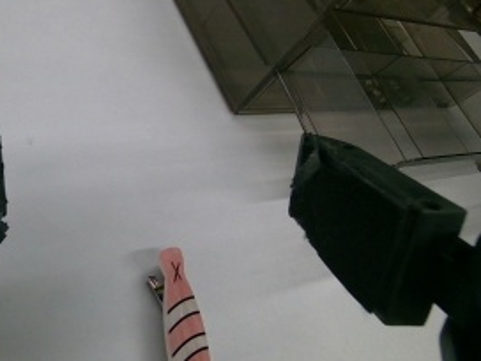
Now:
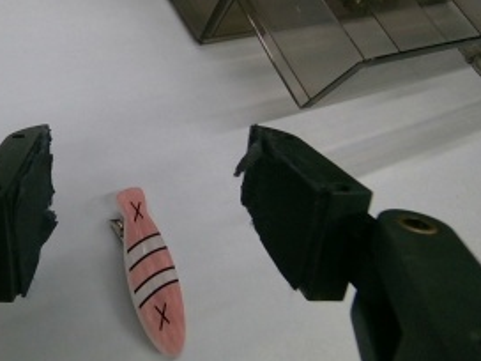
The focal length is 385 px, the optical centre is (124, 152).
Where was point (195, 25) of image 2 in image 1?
[233, 95]
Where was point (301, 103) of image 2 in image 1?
hidden
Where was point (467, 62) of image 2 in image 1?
[479, 170]
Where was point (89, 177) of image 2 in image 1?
[128, 230]
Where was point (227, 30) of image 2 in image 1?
[262, 105]
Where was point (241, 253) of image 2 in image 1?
[268, 328]
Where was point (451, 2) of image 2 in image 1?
[457, 106]
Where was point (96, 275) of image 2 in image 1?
[129, 332]
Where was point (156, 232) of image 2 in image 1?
[191, 296]
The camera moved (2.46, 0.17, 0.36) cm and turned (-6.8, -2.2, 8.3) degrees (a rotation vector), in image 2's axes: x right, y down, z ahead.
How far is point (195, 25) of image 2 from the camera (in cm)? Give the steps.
Same point in image 1: (233, 95)
Lens distortion: small
Without the rotation = (233, 95) rotated by (6.8, 2.2, -8.3) degrees = (239, 29)
Parallax in x = 239 - 195 = 44 px
Pixels from centre = 239 - 124 = 115 px
Depth = (focal length × move right - pixels from centre × move ahead) / parallax = (385 × 2.46 - 115 × 0.36) / 44 = (947.1 - 41.4) / 44 = 905.7 / 44 = 20.6 cm
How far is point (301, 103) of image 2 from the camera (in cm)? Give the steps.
Same point in image 1: hidden, so can't triangulate
Depth ≈ 15.2 cm
